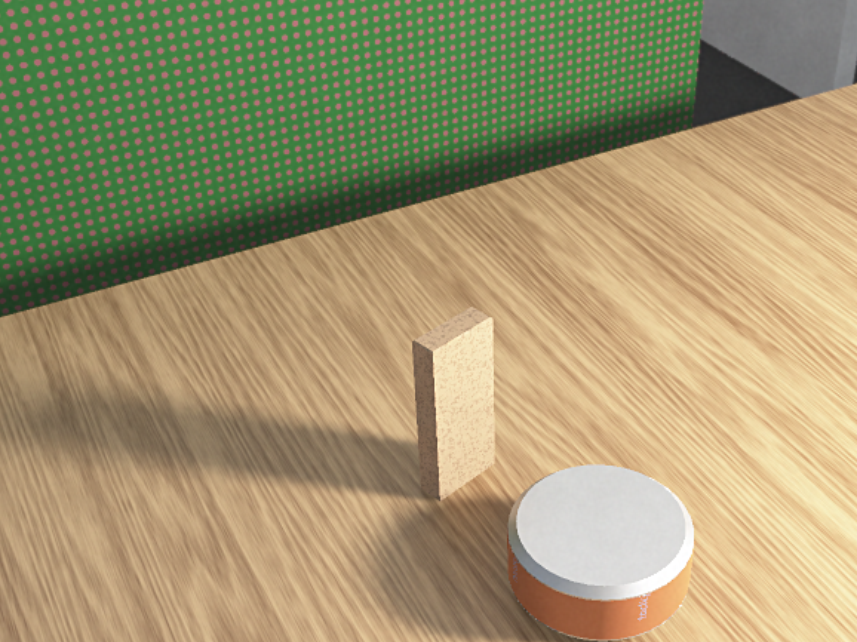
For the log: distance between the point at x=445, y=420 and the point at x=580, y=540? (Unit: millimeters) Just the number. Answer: 91
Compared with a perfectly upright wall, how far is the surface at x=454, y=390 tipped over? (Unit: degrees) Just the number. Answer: 0
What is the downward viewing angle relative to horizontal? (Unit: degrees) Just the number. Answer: 36
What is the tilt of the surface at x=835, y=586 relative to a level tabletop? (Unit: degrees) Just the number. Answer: 0
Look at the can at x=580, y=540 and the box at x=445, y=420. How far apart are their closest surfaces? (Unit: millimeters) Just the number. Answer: 47
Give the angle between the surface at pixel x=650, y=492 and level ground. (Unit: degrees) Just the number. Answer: 0
